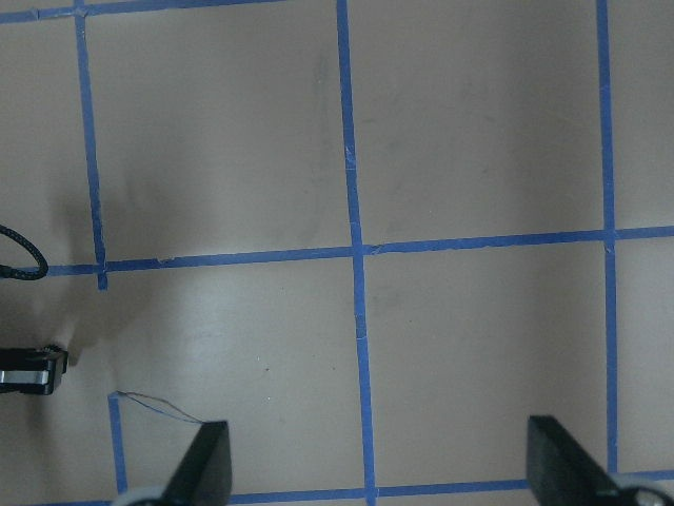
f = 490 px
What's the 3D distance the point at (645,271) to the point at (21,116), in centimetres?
It's about 60.9cm.
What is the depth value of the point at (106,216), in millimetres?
467mm, roughly.
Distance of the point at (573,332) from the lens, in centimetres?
I'd estimate 46.9cm.
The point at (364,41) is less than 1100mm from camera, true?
yes
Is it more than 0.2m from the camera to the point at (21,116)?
yes
